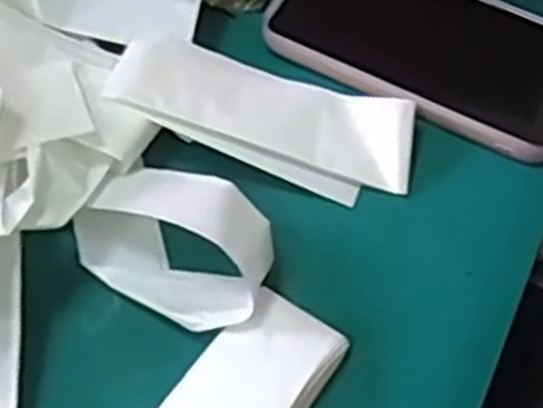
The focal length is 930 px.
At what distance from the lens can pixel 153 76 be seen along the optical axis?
1.513 ft

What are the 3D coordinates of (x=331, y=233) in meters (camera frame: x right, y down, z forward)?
(0.029, 0.014, 0.443)

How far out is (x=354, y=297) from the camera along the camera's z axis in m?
0.422

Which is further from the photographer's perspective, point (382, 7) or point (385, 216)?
point (382, 7)

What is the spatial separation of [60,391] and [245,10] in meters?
0.235

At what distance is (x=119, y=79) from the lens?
1.499 feet

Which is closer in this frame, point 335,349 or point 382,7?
point 335,349

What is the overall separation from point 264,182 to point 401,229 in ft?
0.229

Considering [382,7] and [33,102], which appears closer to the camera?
[33,102]

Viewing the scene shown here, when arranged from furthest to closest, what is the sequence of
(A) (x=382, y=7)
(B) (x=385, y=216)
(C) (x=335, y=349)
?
1. (A) (x=382, y=7)
2. (B) (x=385, y=216)
3. (C) (x=335, y=349)

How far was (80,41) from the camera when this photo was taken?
48.0 centimetres

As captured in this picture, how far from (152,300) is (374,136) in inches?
5.32

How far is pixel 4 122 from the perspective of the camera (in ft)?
1.401

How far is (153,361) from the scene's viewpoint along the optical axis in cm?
41.4

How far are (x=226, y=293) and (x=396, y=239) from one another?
0.281 feet

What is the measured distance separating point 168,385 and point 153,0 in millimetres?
205

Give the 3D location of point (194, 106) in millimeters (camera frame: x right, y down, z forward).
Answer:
(-37, -47, 454)

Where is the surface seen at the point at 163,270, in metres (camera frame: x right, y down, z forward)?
(-0.050, 0.031, 0.437)

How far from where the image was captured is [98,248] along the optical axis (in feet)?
1.451

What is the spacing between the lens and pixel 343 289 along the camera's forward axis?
0.425 m

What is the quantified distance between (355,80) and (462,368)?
0.165m

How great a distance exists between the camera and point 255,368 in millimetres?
391

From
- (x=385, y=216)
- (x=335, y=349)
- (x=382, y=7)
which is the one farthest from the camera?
(x=382, y=7)
